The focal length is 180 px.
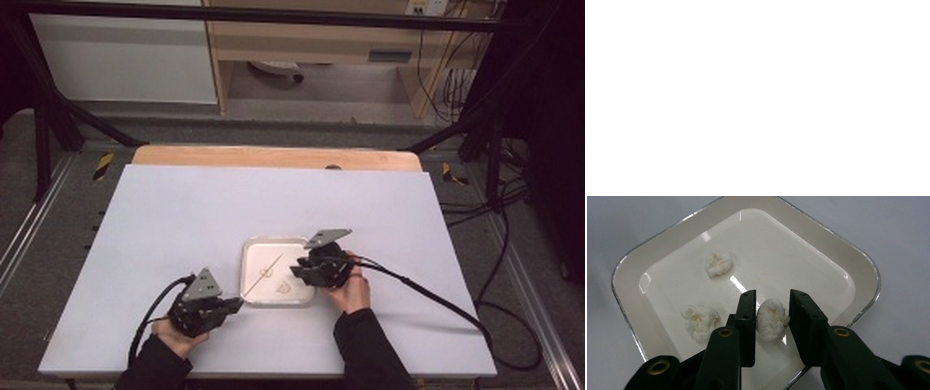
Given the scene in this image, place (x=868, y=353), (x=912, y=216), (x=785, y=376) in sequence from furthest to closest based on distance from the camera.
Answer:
(x=912, y=216)
(x=785, y=376)
(x=868, y=353)

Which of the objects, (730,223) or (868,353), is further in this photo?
(730,223)

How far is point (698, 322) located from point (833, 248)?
111 mm

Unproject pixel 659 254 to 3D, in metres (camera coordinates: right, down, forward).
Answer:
(-0.086, -0.033, 0.153)

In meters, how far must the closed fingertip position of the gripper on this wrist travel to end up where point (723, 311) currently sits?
0.04

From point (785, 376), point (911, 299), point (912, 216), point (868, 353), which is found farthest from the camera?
point (912, 216)

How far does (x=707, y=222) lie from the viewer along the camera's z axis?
6.43 inches

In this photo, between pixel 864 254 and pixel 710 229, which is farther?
pixel 710 229

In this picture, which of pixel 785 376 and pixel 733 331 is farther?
pixel 785 376

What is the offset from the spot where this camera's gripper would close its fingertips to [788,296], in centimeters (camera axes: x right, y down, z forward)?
(1.3, -0.4, 1.5)

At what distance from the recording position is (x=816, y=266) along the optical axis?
0.450ft

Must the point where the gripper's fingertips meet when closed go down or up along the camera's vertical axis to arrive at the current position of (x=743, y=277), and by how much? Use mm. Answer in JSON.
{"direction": "up", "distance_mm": 19}

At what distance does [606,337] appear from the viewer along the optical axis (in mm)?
128

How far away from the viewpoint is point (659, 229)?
6.97 inches

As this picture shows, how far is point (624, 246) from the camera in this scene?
17.0 centimetres

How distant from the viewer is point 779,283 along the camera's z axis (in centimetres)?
13.3

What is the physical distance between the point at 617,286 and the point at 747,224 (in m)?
0.12

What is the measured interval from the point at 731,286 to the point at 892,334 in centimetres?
11.4

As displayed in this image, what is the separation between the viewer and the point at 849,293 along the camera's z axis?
0.12m

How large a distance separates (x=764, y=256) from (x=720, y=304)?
5.4cm

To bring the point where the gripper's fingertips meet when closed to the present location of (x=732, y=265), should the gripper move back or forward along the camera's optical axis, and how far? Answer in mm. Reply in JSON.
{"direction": "forward", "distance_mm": 32}

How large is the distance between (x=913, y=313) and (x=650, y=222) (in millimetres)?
244

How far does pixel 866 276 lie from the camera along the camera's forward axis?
0.12 m

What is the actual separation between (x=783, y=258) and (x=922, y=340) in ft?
0.35

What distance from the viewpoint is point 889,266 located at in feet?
0.44

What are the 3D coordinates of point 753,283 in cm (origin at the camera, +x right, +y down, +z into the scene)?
(-0.4, -0.8, 13.5)

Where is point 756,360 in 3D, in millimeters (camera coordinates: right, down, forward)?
(-1, 42, 109)
